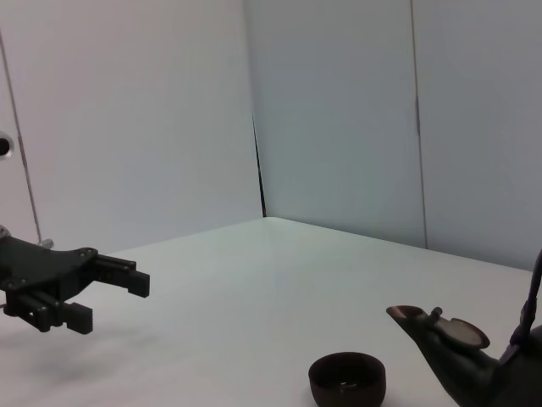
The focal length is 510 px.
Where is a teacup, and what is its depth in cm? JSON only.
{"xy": [345, 379], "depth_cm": 37.2}
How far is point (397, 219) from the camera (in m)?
0.744
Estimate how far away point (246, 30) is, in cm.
95.3
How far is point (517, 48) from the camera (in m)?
0.547
